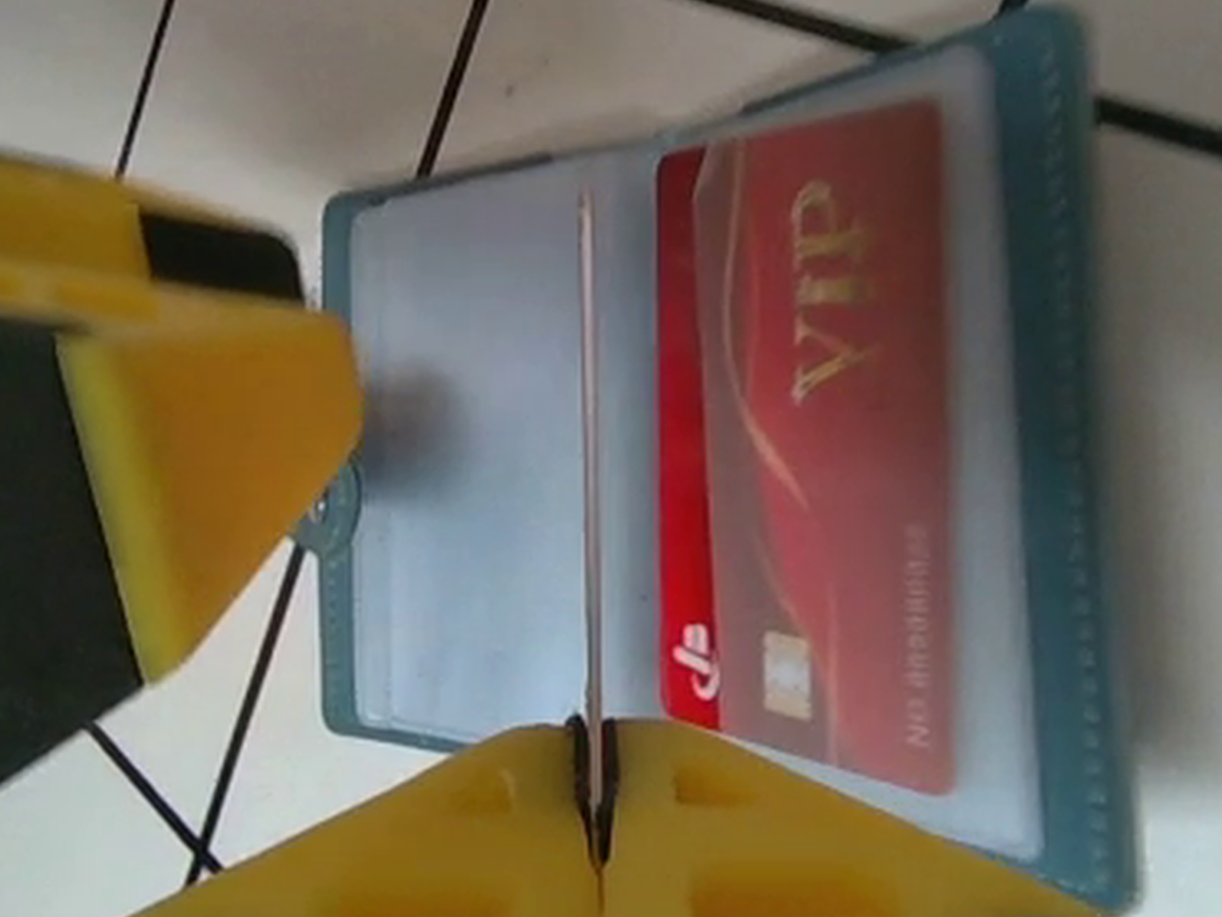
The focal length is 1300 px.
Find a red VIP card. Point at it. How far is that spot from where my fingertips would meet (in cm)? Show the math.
Where the fingertips would meet: pixel (602, 802), depth ~ 9.3 cm
Red VIP card: pixel (806, 497), depth ~ 17.4 cm
Ahead = object depth - fingertip depth = 17.4 - 9.3 = 8.1 cm
Right of the fingertips ~ 2.9 cm
Down from the fingertips ~ -1.1 cm
Straight-line distance = sqrt(ahead**2 + right**2 + down**2) = sqrt(8.1**2 + 2.9**2 + (-1.1)**2) = 8.7 cm
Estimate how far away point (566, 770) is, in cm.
8.1
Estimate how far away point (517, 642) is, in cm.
22.3
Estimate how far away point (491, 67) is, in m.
0.24
